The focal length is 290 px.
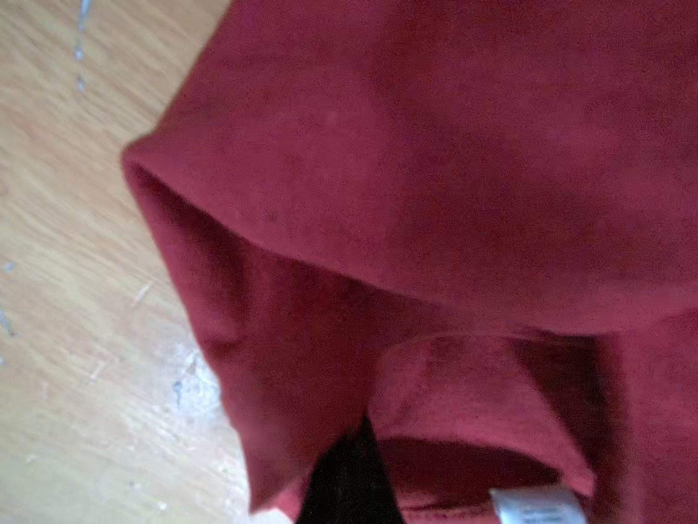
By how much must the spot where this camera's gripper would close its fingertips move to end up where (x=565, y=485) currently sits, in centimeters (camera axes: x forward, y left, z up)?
(0.3, -7.4, -1.6)

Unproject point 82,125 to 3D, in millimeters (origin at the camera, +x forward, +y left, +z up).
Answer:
(80, 76, 36)

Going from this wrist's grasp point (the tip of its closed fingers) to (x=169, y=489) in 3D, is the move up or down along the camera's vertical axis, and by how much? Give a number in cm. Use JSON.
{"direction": "down", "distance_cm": 2.3}

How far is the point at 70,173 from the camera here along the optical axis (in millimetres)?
81

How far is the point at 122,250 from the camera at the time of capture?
0.282 ft

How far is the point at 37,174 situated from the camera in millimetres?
80

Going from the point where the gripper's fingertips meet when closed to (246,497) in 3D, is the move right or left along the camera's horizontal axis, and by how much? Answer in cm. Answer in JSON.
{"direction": "left", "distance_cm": 3.2}

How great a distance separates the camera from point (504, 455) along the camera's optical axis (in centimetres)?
9.8

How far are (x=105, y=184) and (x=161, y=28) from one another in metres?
0.04

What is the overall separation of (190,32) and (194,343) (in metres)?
0.09

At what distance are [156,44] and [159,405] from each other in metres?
0.10

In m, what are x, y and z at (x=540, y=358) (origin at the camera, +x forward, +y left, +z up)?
(0.093, -0.059, -0.028)

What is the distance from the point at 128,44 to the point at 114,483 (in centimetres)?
12.9

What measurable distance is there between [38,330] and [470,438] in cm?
13.9

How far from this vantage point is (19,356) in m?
0.09

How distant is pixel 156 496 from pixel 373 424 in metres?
0.08

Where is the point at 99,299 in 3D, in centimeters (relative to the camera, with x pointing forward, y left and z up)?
(8.7, 7.7, -1.1)

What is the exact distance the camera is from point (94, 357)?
90mm

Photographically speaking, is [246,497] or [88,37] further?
[246,497]

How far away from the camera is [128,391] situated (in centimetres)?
9.2

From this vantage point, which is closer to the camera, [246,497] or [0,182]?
[0,182]

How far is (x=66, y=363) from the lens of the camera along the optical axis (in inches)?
3.50

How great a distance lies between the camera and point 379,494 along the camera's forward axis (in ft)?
0.21

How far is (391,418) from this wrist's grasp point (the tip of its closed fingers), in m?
0.02
